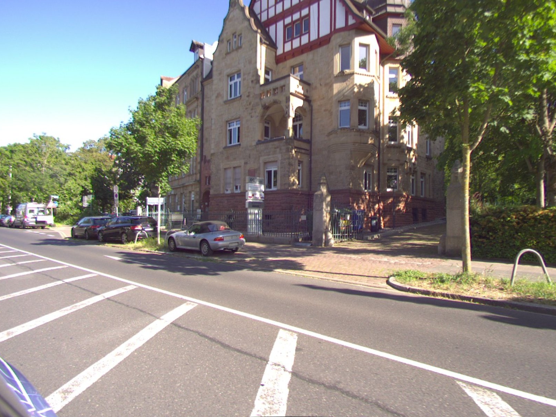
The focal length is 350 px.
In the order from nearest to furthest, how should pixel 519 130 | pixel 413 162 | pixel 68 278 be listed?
1. pixel 68 278
2. pixel 519 130
3. pixel 413 162

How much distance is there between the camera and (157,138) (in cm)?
1773

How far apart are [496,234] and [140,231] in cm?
1644

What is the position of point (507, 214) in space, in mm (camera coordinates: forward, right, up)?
(10578, 7202, -184)

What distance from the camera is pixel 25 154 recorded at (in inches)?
2282

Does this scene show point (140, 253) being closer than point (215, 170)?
Yes

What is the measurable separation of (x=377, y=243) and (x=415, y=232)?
6.21 m

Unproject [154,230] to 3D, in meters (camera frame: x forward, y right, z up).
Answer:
(19.10, -6.68, -1.14)

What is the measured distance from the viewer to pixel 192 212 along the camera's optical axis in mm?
34855

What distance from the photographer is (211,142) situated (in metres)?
31.6

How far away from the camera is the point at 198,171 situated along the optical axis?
107 ft

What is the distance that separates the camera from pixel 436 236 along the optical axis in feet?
62.5

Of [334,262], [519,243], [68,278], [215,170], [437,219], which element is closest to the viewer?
[68,278]

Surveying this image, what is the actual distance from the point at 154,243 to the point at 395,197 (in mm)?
16247

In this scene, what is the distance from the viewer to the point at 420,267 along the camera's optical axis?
10.7 m

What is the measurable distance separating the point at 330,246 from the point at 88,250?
42.4 ft

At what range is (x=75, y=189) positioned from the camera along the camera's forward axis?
50233mm

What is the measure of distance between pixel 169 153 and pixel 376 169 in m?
14.2

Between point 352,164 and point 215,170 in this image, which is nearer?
point 352,164

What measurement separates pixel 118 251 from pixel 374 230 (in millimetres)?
15579

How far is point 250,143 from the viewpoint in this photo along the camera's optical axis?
81.9ft

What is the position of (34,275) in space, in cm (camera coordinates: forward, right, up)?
(945, -642, -173)

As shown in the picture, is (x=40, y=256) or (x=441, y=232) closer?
(x=40, y=256)
